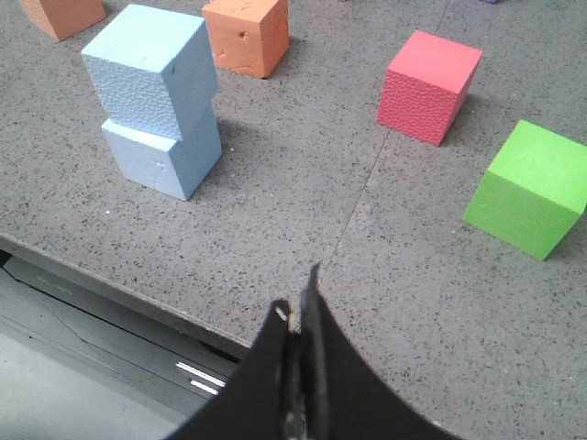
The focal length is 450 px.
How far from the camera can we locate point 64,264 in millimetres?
332

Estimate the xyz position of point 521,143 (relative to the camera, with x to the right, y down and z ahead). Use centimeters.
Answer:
(15.9, -4.6, 31.5)

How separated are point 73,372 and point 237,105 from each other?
103.8 centimetres

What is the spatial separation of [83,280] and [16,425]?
3.387ft

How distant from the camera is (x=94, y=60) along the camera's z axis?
11.34 inches

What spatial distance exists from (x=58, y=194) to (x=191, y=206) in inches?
4.33

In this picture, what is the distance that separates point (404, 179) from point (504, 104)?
139 millimetres

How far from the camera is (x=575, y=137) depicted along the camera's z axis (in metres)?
0.40

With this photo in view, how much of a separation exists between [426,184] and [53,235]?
0.29 metres

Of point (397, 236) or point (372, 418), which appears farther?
point (397, 236)

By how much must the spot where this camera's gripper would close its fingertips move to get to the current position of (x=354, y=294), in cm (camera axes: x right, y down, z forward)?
(4.1, 2.7, 19.8)

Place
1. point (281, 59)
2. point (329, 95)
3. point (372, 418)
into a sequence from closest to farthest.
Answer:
1. point (372, 418)
2. point (329, 95)
3. point (281, 59)

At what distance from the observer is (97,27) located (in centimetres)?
50.6

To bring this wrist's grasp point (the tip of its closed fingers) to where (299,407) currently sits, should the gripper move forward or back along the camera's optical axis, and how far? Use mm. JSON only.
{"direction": "back", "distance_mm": 19}

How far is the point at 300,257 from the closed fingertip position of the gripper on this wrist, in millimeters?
216

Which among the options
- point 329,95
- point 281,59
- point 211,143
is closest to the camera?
point 211,143

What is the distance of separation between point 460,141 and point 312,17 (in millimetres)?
230

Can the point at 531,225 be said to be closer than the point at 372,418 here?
No

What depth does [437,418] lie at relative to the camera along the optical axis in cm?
26.8

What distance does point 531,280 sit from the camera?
319 mm

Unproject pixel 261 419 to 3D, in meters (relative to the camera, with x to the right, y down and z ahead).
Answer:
(-0.004, 0.030, 0.066)

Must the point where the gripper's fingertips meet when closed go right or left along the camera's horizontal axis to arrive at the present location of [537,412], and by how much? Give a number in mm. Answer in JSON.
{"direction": "right", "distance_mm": 143}

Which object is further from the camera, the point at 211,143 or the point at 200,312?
the point at 211,143

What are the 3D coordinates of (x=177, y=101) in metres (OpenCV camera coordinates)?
(-0.075, -0.072, 0.299)

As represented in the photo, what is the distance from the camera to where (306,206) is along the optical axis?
359mm

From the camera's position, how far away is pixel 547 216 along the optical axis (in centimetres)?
29.7

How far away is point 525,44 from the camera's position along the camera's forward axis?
1.572 feet
